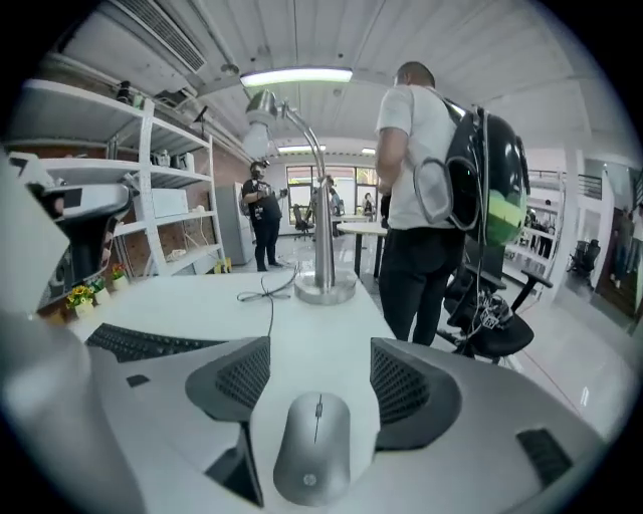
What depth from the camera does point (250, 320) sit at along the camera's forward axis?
27.0 centimetres

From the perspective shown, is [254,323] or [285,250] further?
[285,250]

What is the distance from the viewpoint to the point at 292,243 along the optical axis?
437.7cm

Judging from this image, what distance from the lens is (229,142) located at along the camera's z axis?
7.878 ft

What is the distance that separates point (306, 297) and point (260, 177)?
226.1 cm

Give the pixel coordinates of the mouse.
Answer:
[311, 447]

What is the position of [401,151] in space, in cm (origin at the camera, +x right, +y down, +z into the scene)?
(24.5, -33.6, 36.2)

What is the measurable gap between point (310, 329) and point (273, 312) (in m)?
0.09

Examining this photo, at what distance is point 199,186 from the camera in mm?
2059

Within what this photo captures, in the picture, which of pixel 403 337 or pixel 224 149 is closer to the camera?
pixel 403 337

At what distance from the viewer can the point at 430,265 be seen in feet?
1.58

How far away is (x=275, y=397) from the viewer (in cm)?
14.5

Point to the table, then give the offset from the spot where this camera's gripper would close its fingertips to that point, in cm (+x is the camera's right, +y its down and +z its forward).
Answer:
(201, 301), offset (-29.1, 4.5, 21.4)

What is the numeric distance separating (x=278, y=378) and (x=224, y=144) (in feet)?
13.32

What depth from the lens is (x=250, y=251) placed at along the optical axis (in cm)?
304.6

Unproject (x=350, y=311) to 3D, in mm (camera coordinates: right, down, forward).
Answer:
(61, 98, 293)

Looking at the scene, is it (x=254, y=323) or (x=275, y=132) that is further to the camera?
(x=275, y=132)

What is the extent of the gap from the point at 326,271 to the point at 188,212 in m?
1.91

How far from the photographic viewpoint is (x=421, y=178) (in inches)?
14.45
